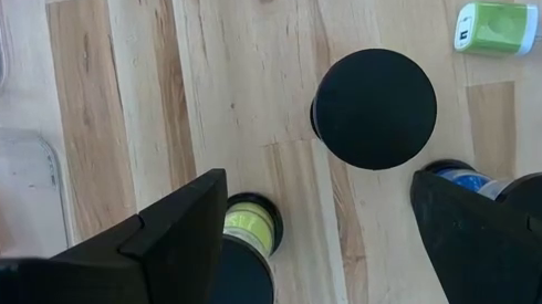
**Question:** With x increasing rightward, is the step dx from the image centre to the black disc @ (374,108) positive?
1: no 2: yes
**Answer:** 2

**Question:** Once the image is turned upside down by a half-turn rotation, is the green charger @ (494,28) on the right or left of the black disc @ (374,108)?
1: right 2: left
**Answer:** 2

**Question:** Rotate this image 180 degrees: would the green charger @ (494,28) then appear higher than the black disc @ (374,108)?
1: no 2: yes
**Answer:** 1

